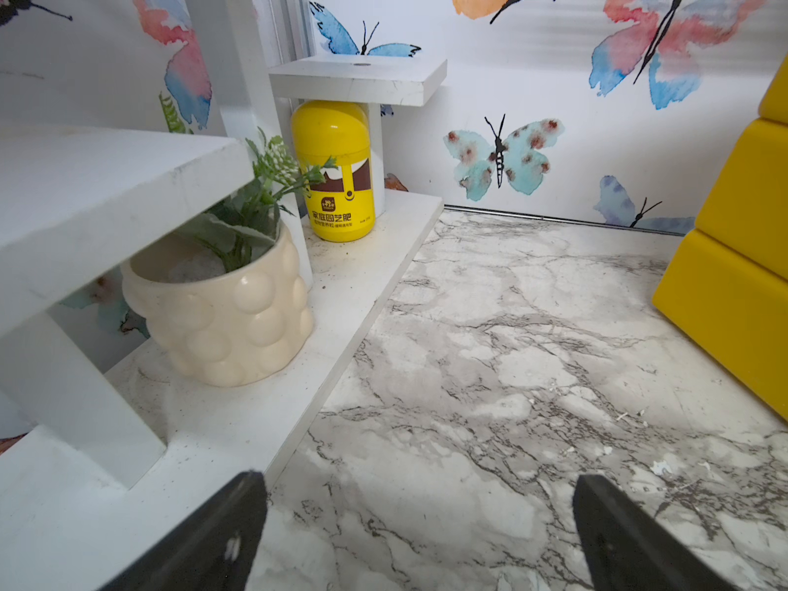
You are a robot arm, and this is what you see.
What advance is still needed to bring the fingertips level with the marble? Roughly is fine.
approximately 0.14 meters

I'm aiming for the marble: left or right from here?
right

